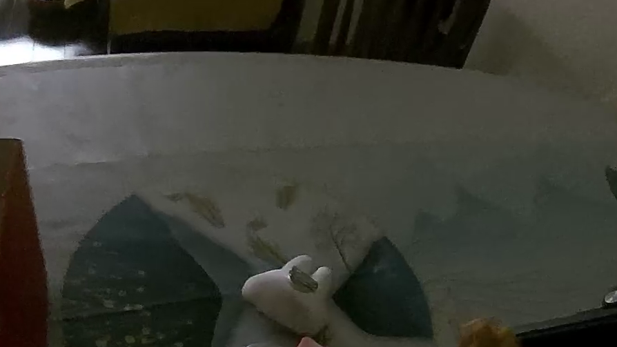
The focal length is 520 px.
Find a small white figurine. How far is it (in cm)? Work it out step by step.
Position in the image: (287, 294)
Endpoints: (264, 272), (328, 309)
Span in pixels = sqrt((328 - 264)^2 + (309 - 272)^2) = 74 px
True span ≈ 4.5 cm
Distance = focal length * true span / span in pixels = 520 * 4.5 / 74 = 31.6 cm
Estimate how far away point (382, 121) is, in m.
0.526
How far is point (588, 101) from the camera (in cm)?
78.1
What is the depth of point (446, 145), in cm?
52.3
